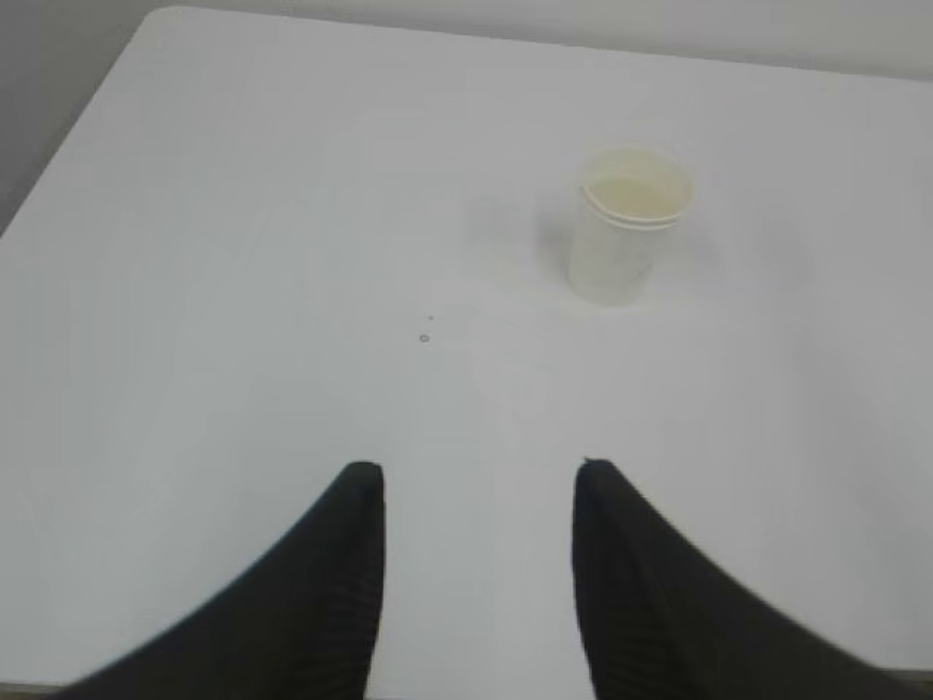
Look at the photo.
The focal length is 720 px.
The distance from the fingertips to the liquid located at (627, 197) is 0.387 m.
